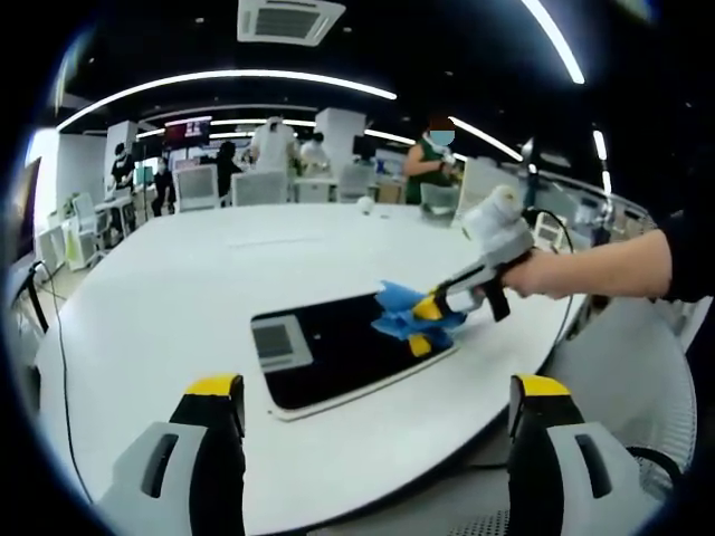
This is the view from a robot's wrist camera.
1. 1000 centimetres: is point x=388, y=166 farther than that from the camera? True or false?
false
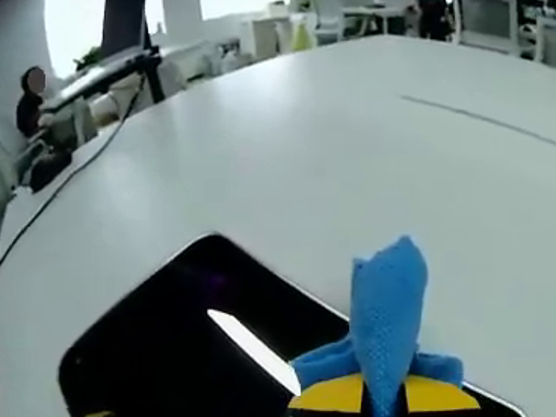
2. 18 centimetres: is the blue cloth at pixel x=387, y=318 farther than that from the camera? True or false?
false
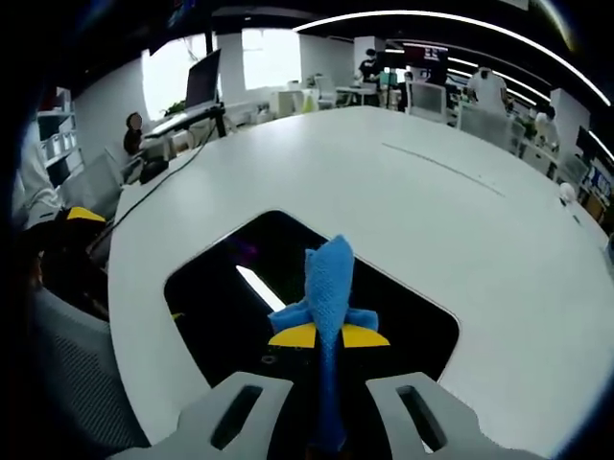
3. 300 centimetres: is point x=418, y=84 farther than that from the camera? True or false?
false
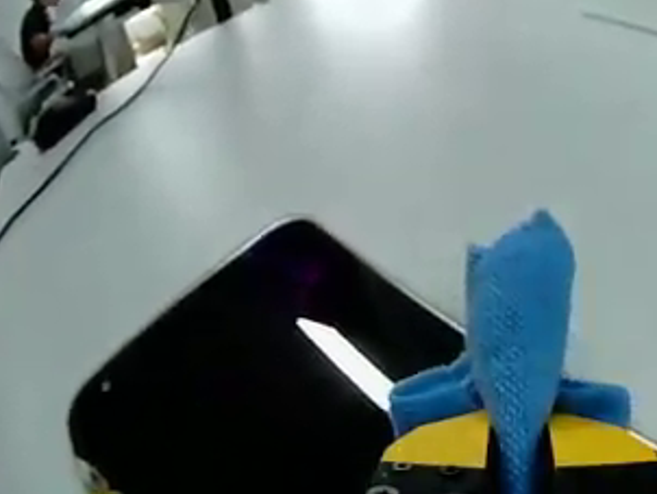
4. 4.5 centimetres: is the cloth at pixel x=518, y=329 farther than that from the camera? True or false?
true
